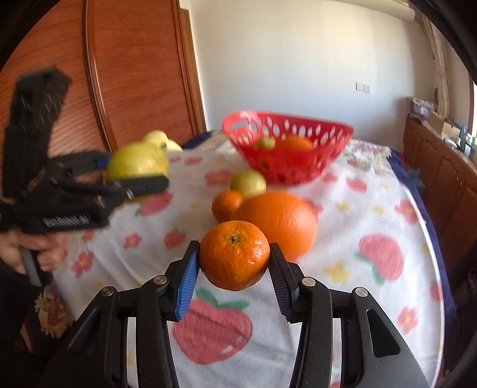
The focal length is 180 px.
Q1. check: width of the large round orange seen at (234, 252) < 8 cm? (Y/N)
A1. Y.

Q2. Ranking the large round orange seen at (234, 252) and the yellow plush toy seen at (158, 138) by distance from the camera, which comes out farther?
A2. the yellow plush toy

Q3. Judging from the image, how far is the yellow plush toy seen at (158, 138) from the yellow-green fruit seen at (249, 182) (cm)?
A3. Just about 63.2 cm.

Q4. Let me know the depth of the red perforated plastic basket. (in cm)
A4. The camera is 26.3 cm from the red perforated plastic basket.

